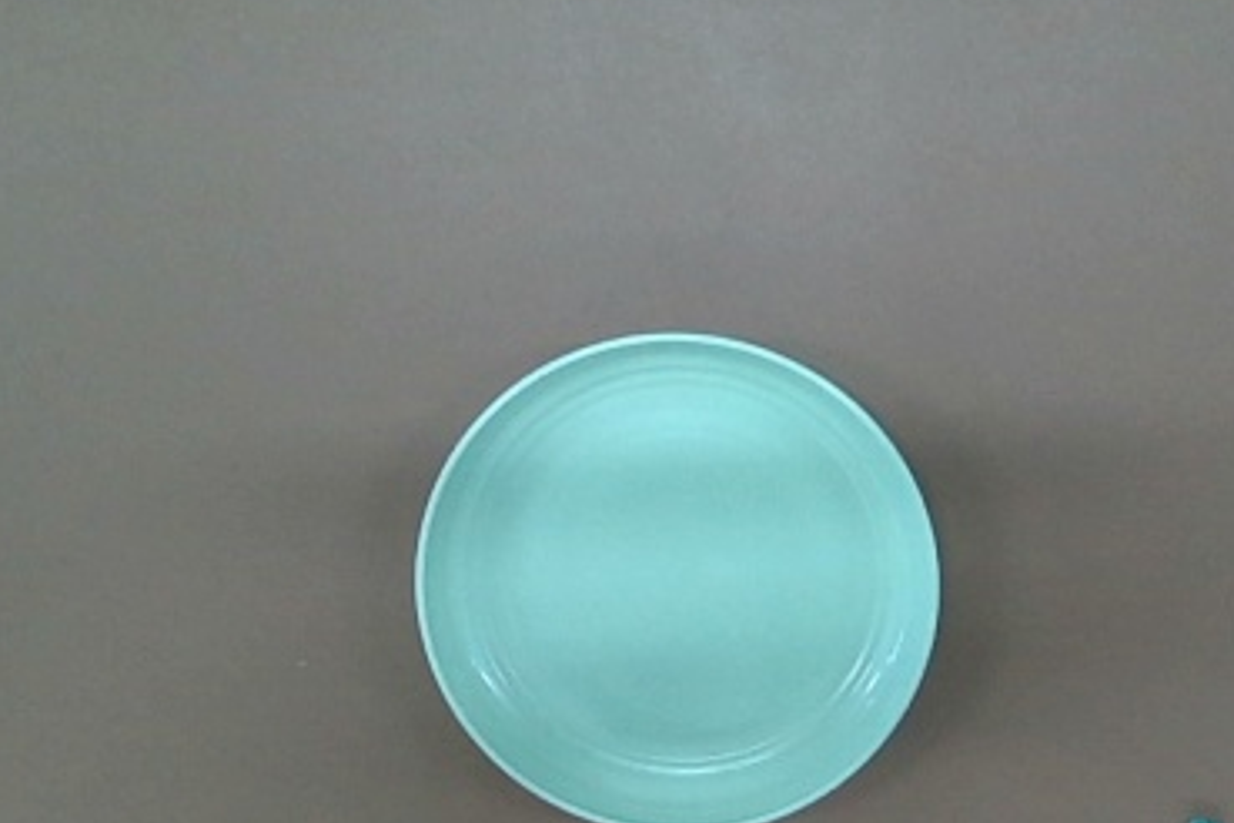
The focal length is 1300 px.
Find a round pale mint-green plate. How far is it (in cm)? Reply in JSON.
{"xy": [677, 573], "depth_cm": 51.1}
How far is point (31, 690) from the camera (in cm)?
52.1
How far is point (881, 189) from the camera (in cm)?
48.5
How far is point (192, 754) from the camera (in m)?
0.527
